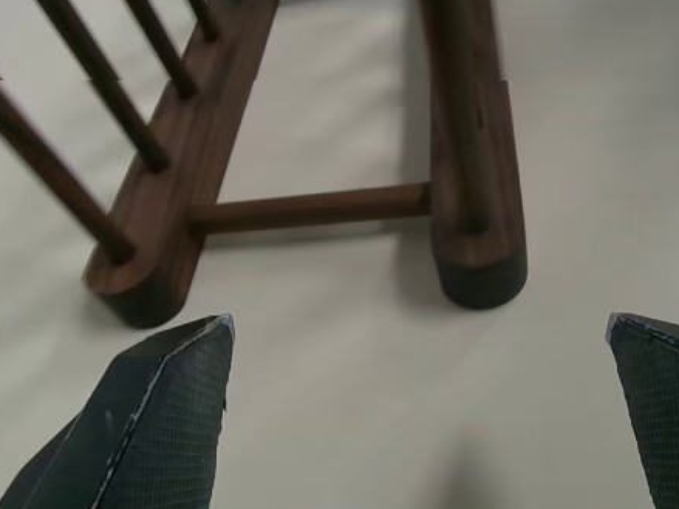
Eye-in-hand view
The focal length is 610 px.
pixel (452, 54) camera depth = 0.130 m.
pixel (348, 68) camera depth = 0.257 m.
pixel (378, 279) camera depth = 0.179 m.
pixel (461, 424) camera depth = 0.143 m.
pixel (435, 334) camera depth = 0.162 m.
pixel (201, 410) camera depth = 0.087 m.
